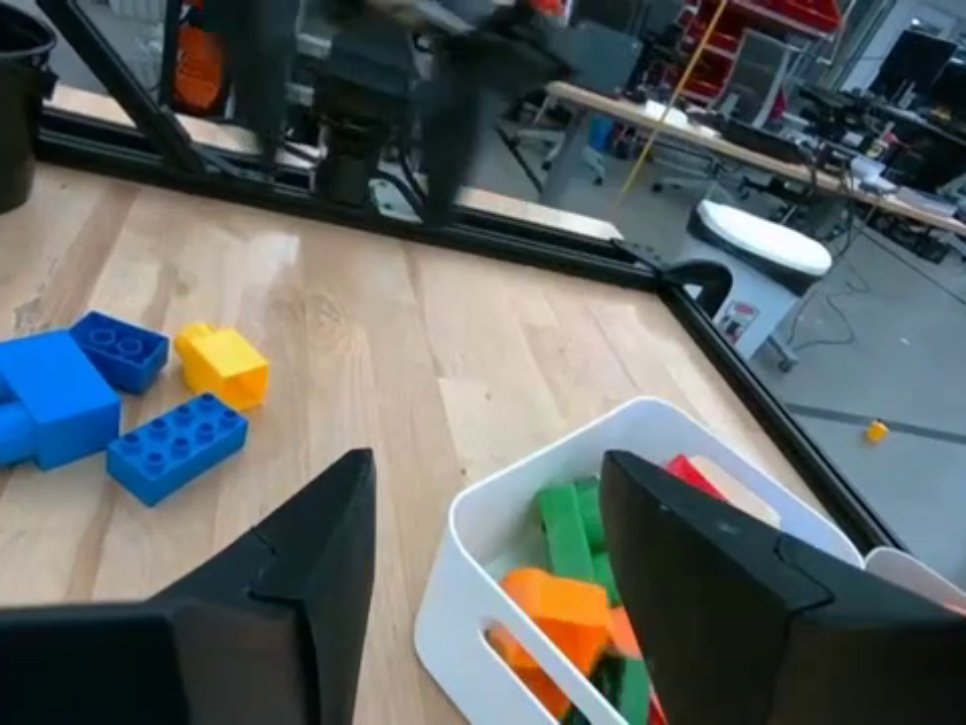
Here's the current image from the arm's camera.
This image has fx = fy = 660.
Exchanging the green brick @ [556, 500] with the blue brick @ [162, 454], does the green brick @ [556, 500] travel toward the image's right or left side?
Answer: Left
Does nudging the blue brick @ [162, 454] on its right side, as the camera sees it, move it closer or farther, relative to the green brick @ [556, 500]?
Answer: Farther
